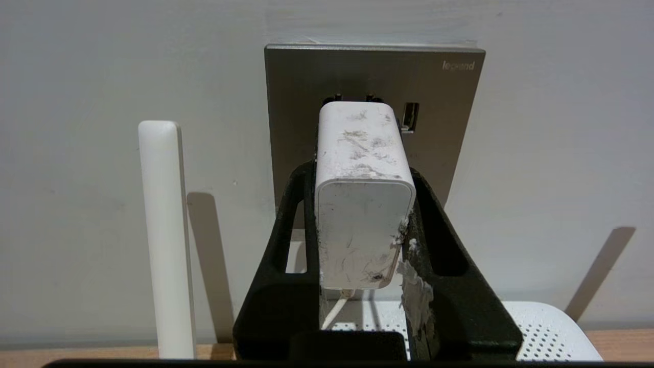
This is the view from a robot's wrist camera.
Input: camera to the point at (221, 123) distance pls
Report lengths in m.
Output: 0.145
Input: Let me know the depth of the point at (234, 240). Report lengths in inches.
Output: 7.1
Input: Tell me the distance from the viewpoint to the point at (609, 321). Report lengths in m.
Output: 0.237
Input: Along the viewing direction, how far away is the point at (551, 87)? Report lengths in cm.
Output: 14.2
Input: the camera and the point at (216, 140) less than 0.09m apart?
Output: No.
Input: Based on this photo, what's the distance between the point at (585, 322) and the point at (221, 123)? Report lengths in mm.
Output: 277
